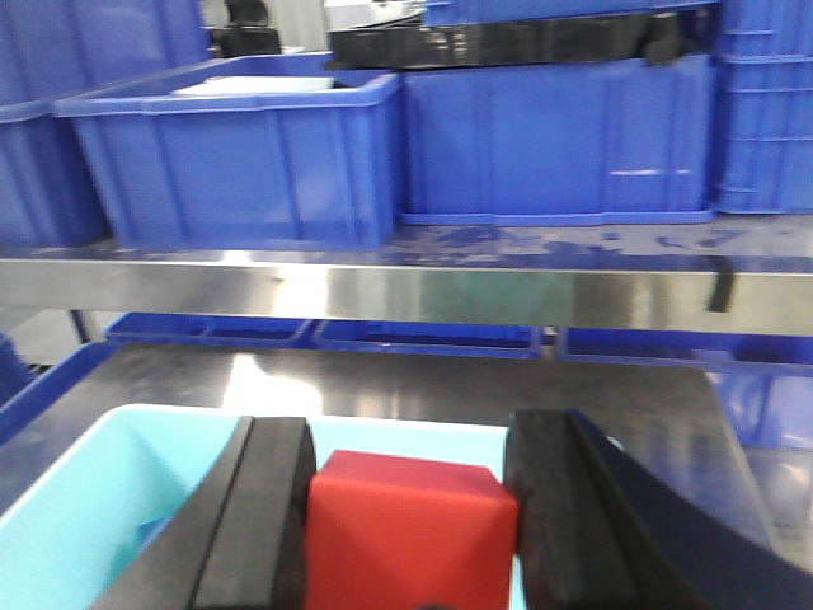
how long is the thing, the blue crate near 600,142 Answer: 0.324 metres.
What's the z-distance of the blue crate near 600,142 from the camera? Answer: 0.693 metres.
Looking at the picture, what's the actual width of the blue crate near 600,142? Answer: 0.172 metres.
